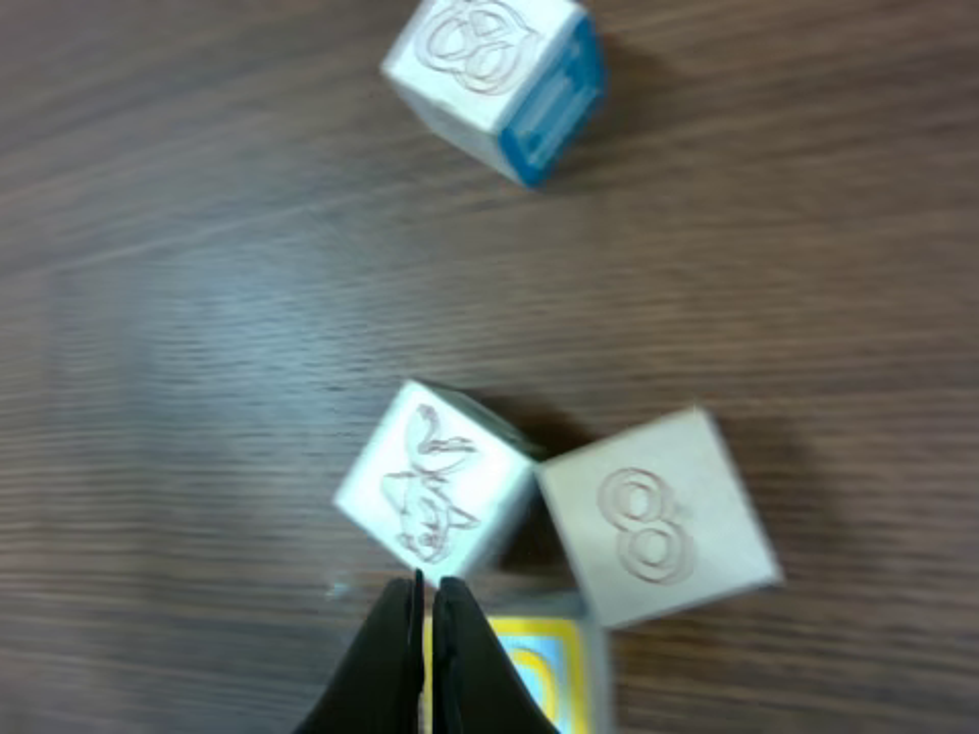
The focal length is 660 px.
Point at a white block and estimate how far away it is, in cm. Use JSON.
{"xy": [647, 500], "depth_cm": 11.1}
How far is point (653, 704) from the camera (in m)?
0.134
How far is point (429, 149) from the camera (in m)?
0.166
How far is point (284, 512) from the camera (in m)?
0.170
